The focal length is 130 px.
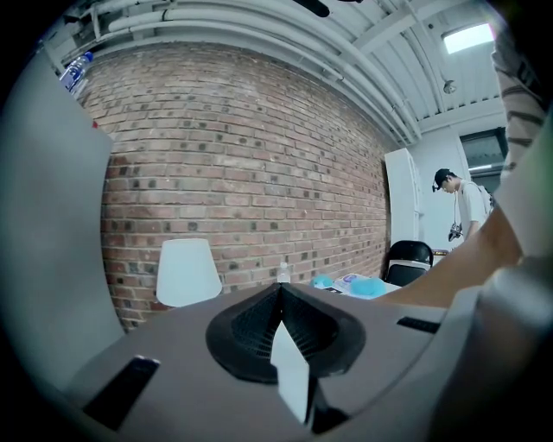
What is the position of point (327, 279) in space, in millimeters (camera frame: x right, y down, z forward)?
(294, 366, 709)

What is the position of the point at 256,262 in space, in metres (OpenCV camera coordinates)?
(-0.100, 0.211, 0.589)

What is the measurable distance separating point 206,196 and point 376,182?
1.439 metres

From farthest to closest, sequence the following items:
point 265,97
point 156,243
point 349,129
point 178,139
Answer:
point 349,129, point 265,97, point 178,139, point 156,243

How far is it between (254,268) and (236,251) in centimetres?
12.1

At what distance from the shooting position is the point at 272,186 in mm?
630

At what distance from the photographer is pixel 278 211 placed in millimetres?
641

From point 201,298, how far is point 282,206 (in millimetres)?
507

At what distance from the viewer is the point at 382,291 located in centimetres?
56.7

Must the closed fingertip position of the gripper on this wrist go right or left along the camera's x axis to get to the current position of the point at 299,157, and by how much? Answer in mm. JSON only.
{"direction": "right", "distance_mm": 117}

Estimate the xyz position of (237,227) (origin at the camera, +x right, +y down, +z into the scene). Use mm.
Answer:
(-177, 41, 556)

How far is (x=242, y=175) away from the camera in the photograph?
56.8 cm

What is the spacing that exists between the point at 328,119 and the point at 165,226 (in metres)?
1.239

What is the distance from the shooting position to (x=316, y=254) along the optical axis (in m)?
0.742

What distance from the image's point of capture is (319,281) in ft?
2.303

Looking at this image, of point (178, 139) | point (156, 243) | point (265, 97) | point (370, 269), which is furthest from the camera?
point (370, 269)

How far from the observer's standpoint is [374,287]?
1.925 feet

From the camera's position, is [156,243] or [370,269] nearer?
[156,243]

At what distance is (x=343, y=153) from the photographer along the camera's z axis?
2.894 feet

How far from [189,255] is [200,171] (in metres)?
0.359

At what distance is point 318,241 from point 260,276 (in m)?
0.386

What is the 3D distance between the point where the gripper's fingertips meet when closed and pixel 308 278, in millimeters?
700

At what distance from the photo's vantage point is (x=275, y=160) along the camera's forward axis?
64.0 cm

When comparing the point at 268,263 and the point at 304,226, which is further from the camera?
the point at 304,226

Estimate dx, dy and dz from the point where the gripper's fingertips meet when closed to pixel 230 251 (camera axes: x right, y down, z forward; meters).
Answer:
(-0.214, 0.093, 0.430)

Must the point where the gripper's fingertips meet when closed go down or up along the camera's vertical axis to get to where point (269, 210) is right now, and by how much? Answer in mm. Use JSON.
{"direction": "up", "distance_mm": 91}

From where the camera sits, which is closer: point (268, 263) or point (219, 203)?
point (219, 203)
